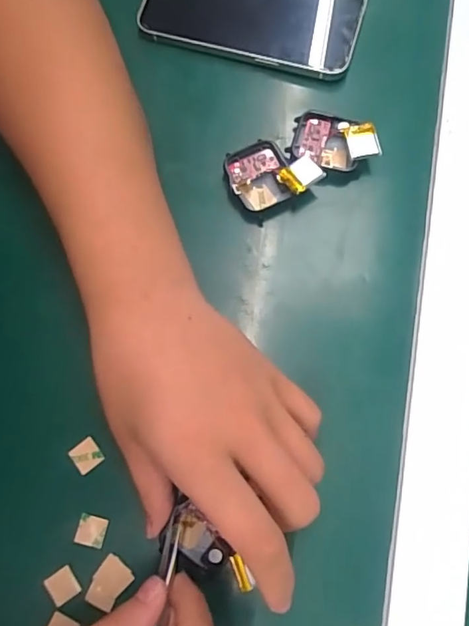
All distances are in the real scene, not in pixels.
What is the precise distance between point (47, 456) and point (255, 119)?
0.788ft

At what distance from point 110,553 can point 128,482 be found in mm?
37

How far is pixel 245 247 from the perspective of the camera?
0.31 meters

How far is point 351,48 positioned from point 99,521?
0.33 m

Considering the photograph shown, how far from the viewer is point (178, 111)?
330 millimetres

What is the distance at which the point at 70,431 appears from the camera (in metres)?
0.29

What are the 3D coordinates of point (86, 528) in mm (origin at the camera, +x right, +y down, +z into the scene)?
(-82, 119, 280)

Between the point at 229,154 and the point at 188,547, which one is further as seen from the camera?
the point at 229,154

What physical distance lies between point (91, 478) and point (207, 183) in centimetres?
18.9

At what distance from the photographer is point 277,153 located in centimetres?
31.6

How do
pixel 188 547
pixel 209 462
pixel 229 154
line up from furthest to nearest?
pixel 229 154 → pixel 188 547 → pixel 209 462

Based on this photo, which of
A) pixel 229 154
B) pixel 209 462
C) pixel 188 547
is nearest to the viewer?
pixel 209 462

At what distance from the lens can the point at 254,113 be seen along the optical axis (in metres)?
0.32

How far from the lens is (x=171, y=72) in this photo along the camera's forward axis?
339 millimetres

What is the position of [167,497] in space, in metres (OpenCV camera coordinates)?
(-0.035, 0.095, 0.262)

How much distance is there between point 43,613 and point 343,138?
0.32m

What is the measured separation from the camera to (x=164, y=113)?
33.1cm

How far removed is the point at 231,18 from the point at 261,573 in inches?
12.89

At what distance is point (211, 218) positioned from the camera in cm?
31.3

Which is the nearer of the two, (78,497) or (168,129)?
(78,497)

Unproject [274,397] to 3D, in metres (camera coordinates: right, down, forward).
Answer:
(0.020, 0.042, 0.250)

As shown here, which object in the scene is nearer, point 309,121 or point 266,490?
point 266,490

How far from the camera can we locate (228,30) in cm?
33.1
